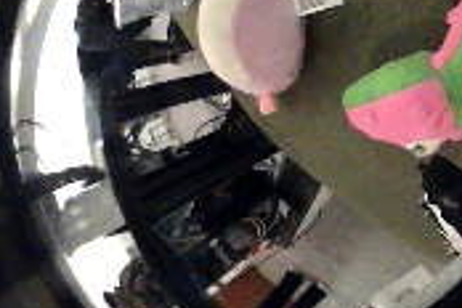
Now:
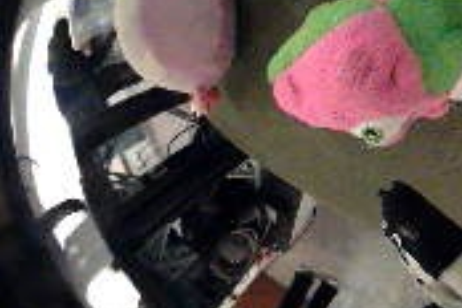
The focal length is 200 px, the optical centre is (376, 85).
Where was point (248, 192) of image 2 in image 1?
[265, 185]
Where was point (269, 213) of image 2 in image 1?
[280, 208]
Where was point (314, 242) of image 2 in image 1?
[311, 246]
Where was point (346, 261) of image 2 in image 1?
[339, 267]
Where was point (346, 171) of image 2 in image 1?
[375, 174]
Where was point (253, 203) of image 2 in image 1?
[267, 196]
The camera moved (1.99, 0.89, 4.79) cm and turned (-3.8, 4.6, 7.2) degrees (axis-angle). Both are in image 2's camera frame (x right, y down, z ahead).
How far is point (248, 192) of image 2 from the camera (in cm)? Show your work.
Same point in image 1: (265, 185)
Lens distortion: too large to triangulate
Estimated depth ≈ 44.7 cm
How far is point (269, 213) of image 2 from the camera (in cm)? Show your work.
Same point in image 1: (280, 208)
Lens distortion: too large to triangulate
Estimated depth ≈ 45.3 cm
